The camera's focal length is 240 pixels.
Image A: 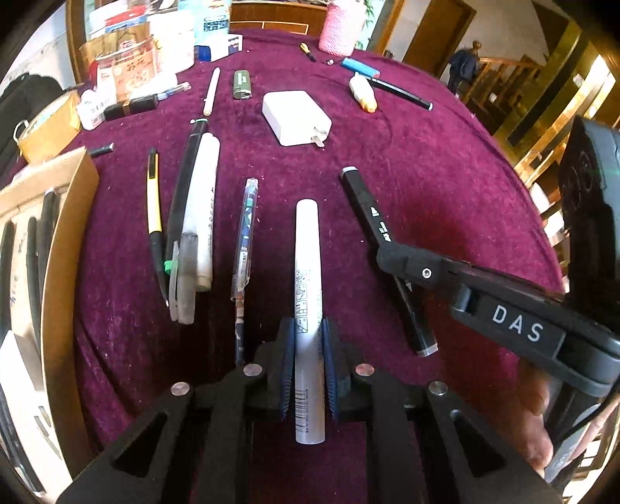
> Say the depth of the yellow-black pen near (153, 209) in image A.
13.1 cm
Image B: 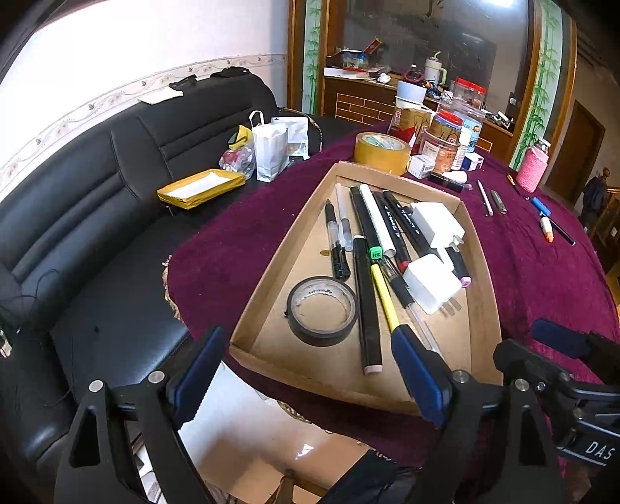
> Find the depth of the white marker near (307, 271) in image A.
13.0 cm
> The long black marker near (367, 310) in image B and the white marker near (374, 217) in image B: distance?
13.2 cm
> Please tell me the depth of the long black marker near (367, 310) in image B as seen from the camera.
18.8 cm
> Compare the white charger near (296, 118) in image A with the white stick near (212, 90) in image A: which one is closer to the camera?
the white charger
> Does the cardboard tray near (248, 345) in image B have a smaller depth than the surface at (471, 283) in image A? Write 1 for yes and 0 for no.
0
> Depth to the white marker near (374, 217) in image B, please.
27.7 cm
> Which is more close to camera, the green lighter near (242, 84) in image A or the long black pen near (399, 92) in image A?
the green lighter
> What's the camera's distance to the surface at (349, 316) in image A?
13.6 cm
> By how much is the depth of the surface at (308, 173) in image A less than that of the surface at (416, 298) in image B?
2.9 cm
